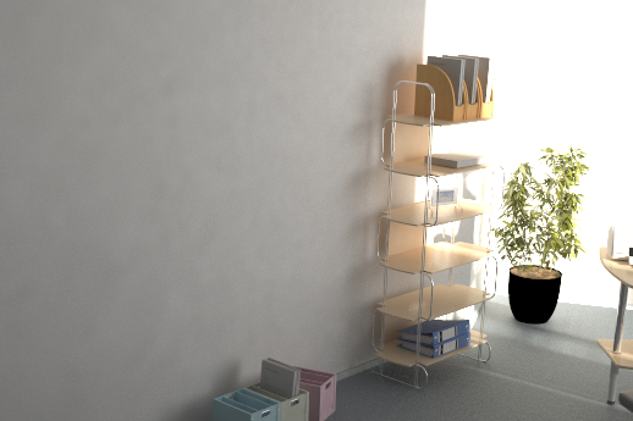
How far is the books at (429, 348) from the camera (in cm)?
588.1
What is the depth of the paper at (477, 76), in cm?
565.8
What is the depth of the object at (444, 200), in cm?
565.1
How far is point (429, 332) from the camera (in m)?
5.821
